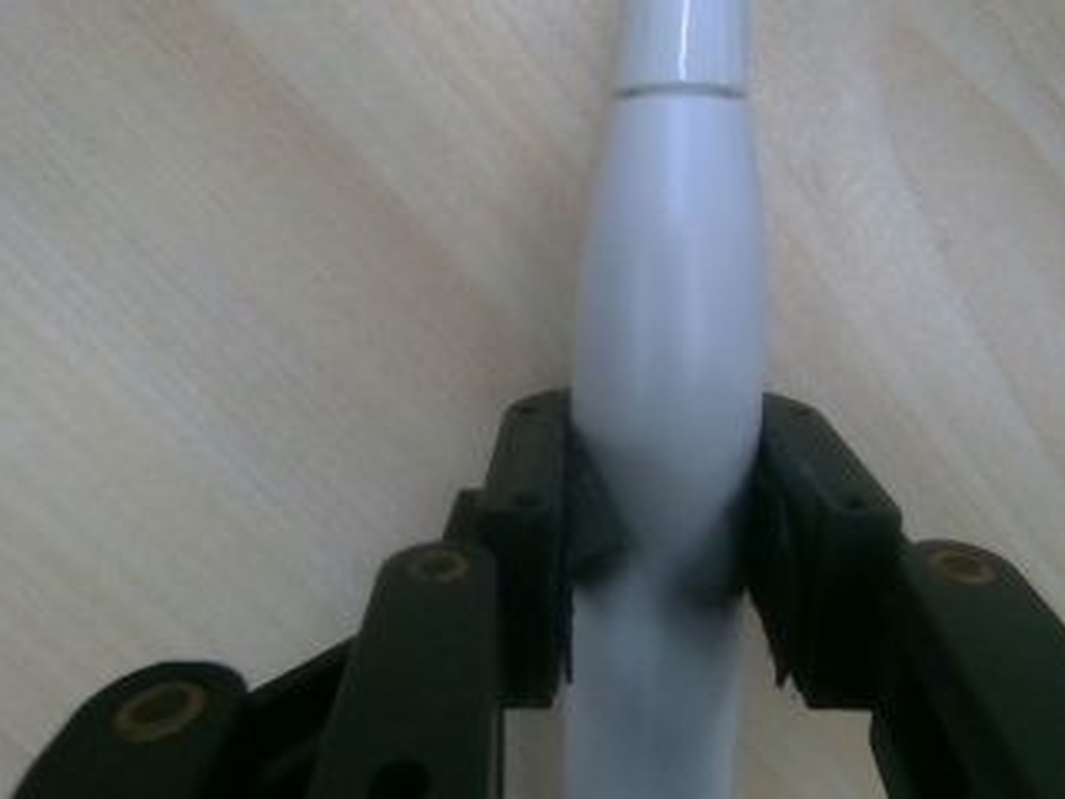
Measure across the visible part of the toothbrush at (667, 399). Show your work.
Actual size ≈ 2.1 cm
Opposite edges: (573, 397), (759, 401)
Size in pixels = √((759 - 573)² + (401 - 397)²) = 186 px
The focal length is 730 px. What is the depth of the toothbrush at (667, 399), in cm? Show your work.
Depth = focal length × actual size / size in pixels = 730 × 2.1 / 186 = 8.2 cm
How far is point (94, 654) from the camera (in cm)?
13.0
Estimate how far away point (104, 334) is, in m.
0.11
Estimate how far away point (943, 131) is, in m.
0.10
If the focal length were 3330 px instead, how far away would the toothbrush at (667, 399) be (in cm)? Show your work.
Depth = focal length × actual size / size in pixels = 3330 × 2.1 / 186 = 37.6 cm
